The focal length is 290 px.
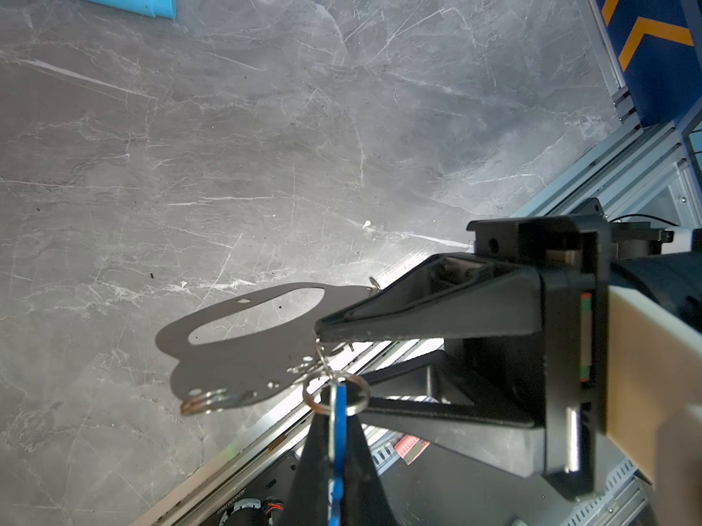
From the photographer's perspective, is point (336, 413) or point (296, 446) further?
point (296, 446)

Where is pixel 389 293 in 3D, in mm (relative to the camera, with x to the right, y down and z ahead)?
(17, 13, 138)

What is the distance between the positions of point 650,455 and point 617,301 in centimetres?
4.4

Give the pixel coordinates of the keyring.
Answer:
[312, 380]

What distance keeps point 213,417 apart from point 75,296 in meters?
0.214

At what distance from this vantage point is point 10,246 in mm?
304

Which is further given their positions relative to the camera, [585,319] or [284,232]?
[284,232]

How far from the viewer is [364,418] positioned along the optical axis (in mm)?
114

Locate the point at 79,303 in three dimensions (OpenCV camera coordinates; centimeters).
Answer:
(-31.6, 4.5, 32.7)

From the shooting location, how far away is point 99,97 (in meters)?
0.315

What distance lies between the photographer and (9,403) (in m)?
0.317

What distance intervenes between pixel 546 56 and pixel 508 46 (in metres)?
0.070

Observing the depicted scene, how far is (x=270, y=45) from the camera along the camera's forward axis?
0.360 meters

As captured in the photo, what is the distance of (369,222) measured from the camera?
0.415 meters

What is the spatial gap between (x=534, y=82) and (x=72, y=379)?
0.737m

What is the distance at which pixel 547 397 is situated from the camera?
4.24 inches

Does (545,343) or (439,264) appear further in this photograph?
(439,264)

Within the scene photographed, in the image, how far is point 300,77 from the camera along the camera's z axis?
1.223 ft
